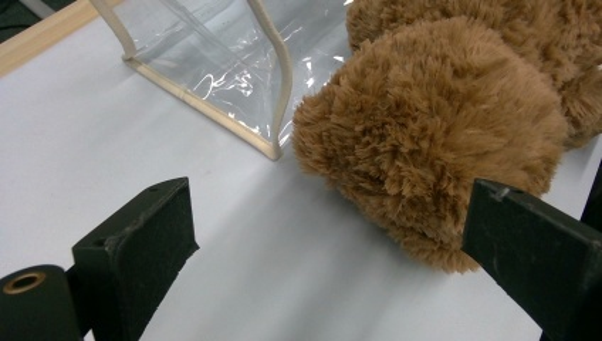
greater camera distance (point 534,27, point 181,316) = point 181,316
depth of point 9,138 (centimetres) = 28
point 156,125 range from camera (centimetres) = 28
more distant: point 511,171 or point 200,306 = point 200,306
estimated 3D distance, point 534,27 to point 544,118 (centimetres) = 5
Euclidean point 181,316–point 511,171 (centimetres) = 21
